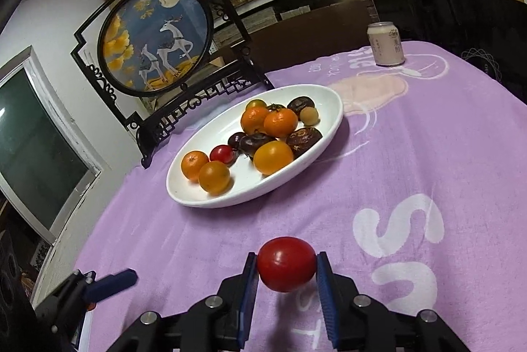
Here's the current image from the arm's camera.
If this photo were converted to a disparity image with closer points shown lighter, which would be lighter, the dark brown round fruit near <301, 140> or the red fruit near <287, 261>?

the red fruit

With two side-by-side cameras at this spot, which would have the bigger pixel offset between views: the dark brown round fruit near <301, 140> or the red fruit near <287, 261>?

the red fruit

